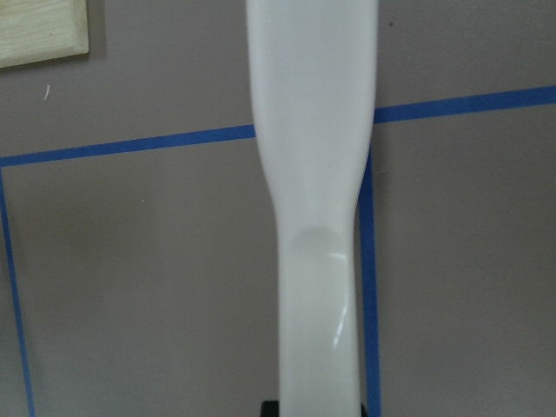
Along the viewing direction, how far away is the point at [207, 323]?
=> 0.348 metres
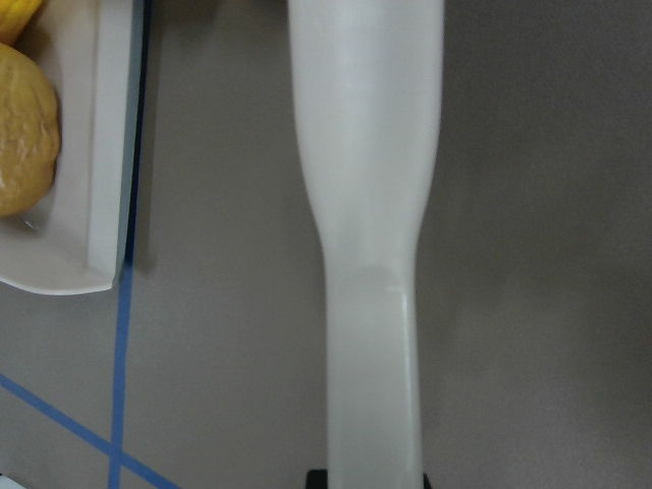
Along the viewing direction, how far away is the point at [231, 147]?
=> 0.223 metres
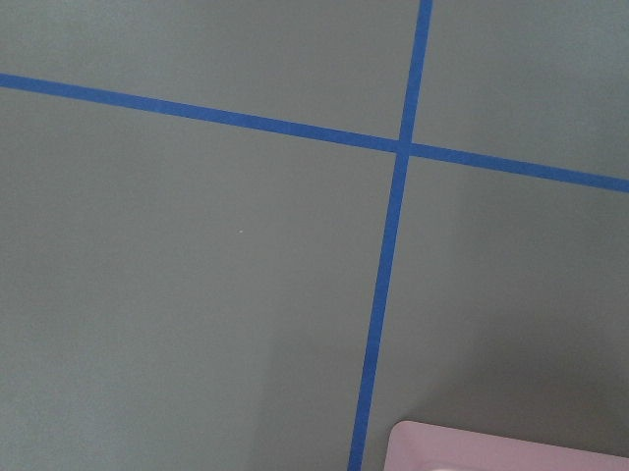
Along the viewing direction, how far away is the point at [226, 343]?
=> 0.344 metres
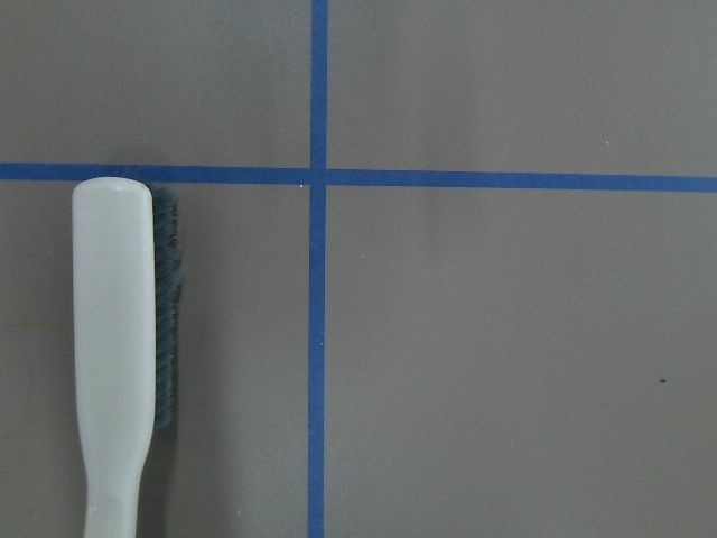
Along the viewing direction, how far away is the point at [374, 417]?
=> 0.324 metres
